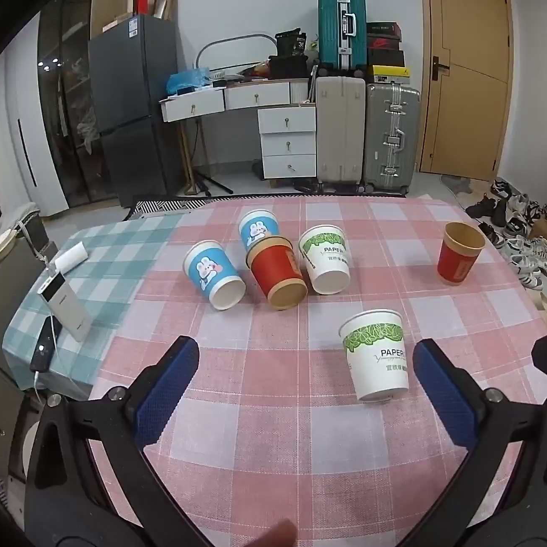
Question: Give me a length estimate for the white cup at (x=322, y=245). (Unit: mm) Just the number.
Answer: 104

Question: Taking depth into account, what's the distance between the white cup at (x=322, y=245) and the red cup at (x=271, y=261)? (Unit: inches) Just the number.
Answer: 3.0

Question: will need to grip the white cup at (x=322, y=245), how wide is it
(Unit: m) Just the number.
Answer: 0.060

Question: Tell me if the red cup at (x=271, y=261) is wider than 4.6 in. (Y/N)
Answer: N

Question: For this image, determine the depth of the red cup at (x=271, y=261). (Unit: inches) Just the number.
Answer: 13.7

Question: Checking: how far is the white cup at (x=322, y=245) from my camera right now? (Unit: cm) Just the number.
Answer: 36.7

